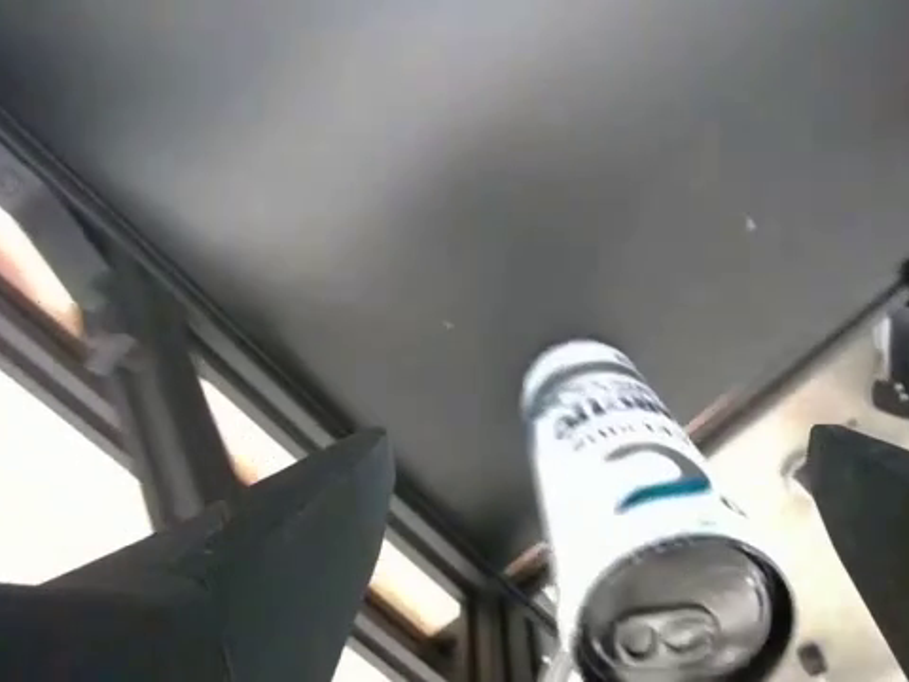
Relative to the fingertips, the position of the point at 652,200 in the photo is higher.
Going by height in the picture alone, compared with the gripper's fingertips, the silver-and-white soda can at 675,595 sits lower.
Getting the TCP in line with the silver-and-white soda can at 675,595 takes 2 centimetres to the right and 5 centimetres down.
